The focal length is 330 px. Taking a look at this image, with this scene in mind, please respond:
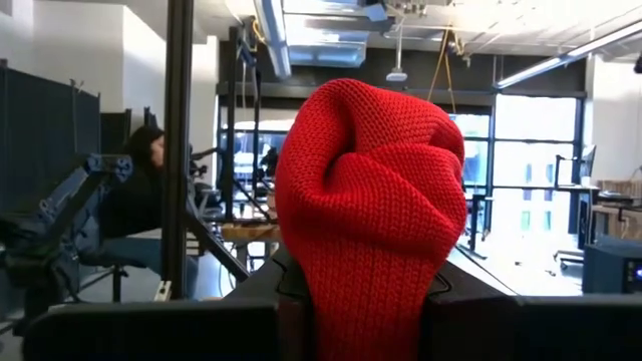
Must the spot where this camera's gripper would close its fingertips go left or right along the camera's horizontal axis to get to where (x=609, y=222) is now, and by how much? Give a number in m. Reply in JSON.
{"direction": "right", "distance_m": 2.769}

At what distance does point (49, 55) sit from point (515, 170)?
5.79 metres

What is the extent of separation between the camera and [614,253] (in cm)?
267.6

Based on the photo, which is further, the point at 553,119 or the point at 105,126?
the point at 553,119

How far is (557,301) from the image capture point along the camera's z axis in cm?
3.6

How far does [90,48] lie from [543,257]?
5.53 metres

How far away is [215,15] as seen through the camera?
386.8 cm

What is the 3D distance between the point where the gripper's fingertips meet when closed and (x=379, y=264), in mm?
45

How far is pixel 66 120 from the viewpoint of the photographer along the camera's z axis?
9.066ft

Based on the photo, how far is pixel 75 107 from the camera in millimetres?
2890

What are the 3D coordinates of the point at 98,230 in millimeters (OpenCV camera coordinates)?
(-1362, 326, 1996)

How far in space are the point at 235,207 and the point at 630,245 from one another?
335.6cm

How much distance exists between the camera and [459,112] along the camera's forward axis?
4668mm

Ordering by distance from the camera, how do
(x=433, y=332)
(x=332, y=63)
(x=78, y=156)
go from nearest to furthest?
1. (x=433, y=332)
2. (x=78, y=156)
3. (x=332, y=63)

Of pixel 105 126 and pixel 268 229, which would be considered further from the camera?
pixel 105 126

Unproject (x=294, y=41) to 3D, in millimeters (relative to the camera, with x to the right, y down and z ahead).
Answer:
(-319, -1735, 4157)

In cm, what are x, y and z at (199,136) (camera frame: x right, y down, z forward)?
(-147.1, -49.7, 398.6)

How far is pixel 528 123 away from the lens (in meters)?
4.60

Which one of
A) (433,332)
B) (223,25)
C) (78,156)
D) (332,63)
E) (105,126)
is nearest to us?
(433,332)

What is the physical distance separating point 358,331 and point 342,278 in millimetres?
11

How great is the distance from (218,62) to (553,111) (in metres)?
4.65

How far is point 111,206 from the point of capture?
1.97 meters

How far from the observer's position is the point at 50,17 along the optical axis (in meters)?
3.22

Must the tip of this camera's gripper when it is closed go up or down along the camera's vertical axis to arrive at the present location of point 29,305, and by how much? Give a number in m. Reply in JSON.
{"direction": "down", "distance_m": 0.211}

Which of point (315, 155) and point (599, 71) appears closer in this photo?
point (315, 155)

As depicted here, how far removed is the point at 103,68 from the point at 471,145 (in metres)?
4.69

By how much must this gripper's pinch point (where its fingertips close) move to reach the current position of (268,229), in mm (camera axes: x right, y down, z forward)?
(-260, 234, 1489)
